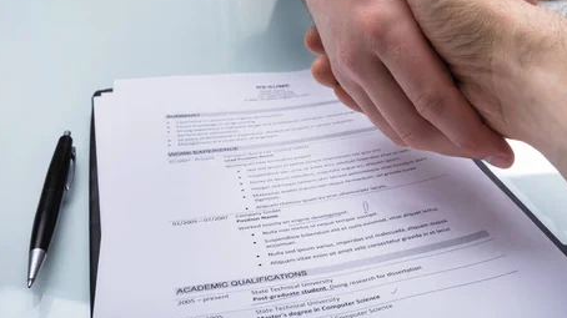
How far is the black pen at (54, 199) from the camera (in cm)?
42.7
